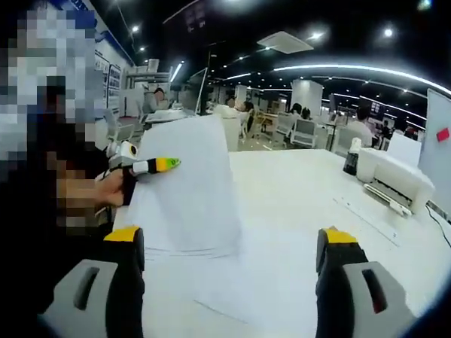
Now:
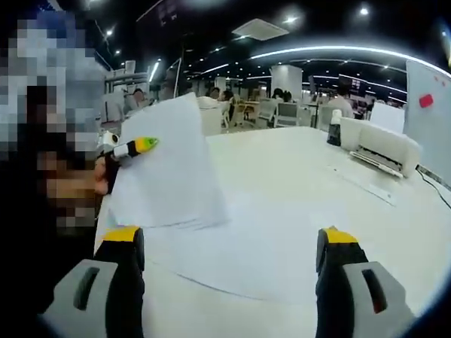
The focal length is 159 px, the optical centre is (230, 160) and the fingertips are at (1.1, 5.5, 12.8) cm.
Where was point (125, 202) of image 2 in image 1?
[141, 219]
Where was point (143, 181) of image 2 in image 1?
[161, 202]
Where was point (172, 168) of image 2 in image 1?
[192, 193]
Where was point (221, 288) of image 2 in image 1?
[230, 315]
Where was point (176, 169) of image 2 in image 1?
[197, 195]
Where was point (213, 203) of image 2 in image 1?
[231, 234]
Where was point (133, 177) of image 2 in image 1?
[151, 195]
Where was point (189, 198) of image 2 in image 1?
[207, 226]
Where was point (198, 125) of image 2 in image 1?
[222, 150]
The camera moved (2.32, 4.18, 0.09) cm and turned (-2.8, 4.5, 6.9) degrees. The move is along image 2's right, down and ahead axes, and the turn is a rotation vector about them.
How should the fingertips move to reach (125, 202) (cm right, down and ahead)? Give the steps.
Match in image 1: (141, 219)
Lens distortion: too large to triangulate
Depth ≈ 24.1 cm
Right of the camera ≈ -19.6 cm
Down from the camera ≈ 8.0 cm
From the fingertips = (right, down, depth) - fingertips = (-19.6, 8.0, 24.1) - (1.1, 5.5, 12.8) = (-20.7, 2.5, 11.3) cm
Would the fingertips close on that exact spot? no
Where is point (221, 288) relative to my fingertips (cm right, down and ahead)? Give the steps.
Match in image 1: (230, 315)
Lens distortion: too large to triangulate
Depth ≈ 13.3 cm
Right of the camera ≈ -1.0 cm
Down from the camera ≈ 14.3 cm
From the fingertips = (right, down, depth) - fingertips = (-1.0, 14.3, 13.3) - (1.1, 5.5, 12.8) = (-2.1, 8.8, 0.5) cm
Would the fingertips close on that exact spot? no
